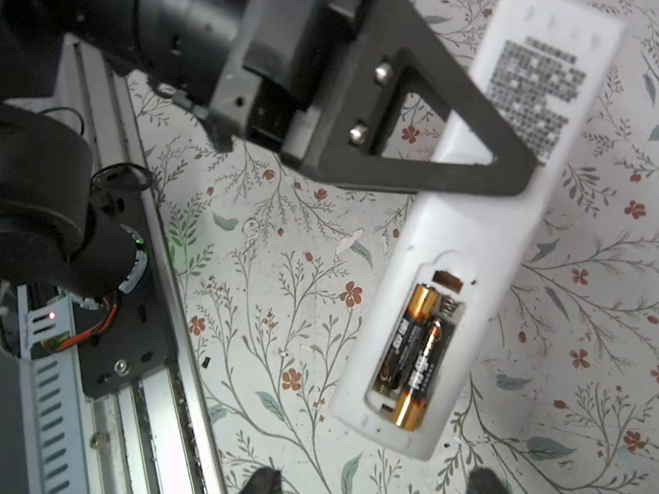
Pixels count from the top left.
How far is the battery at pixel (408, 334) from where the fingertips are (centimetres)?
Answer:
7.7 centimetres
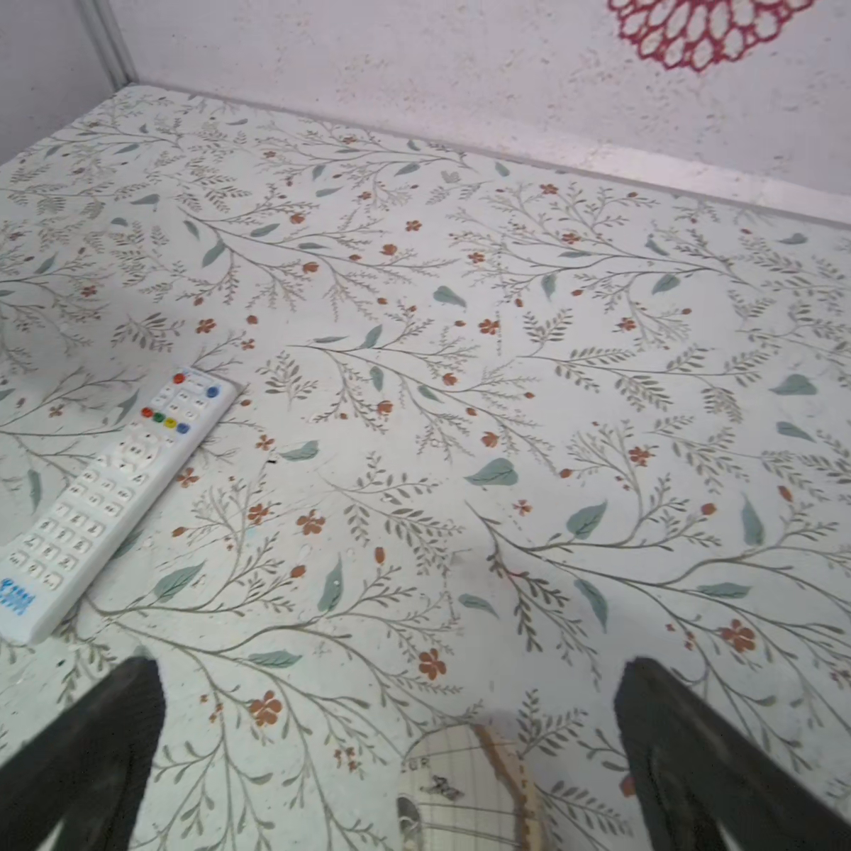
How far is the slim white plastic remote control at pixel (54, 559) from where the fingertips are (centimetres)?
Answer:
26.6 centimetres
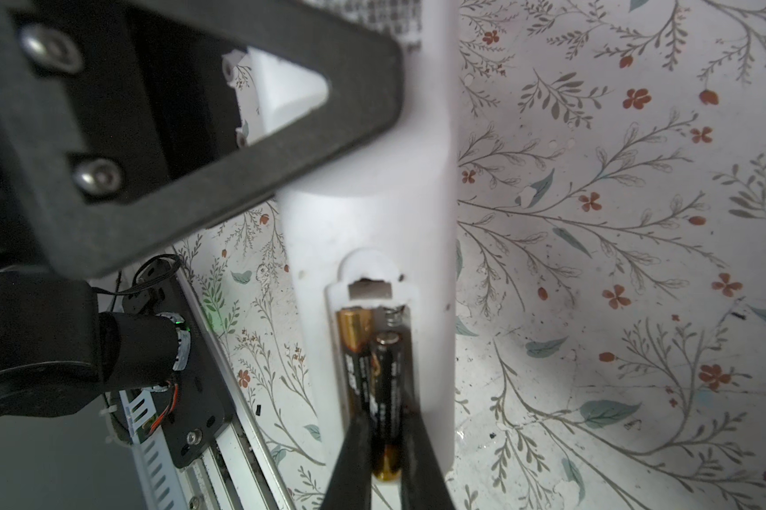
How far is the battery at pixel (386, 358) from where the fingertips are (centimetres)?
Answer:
2.7 centimetres
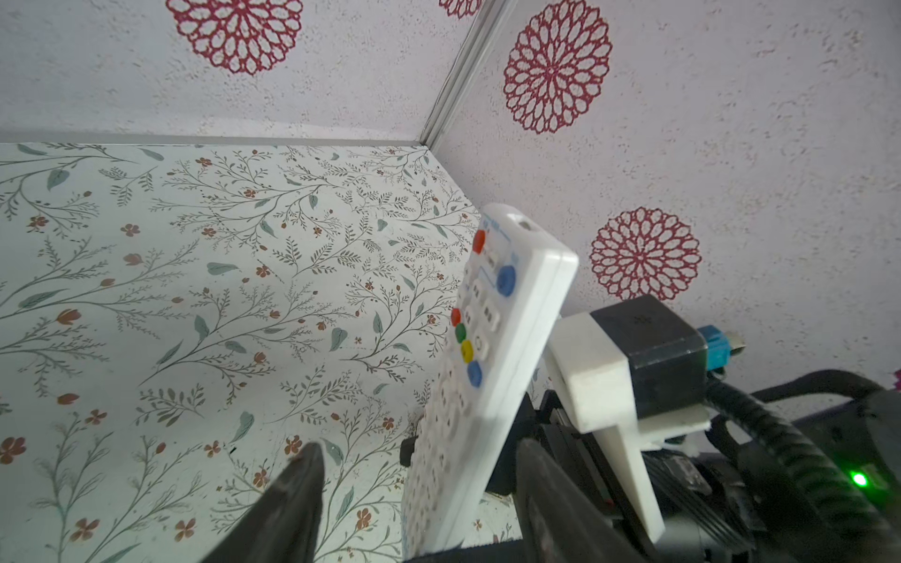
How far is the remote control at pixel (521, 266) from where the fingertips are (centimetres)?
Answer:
6.1 centimetres
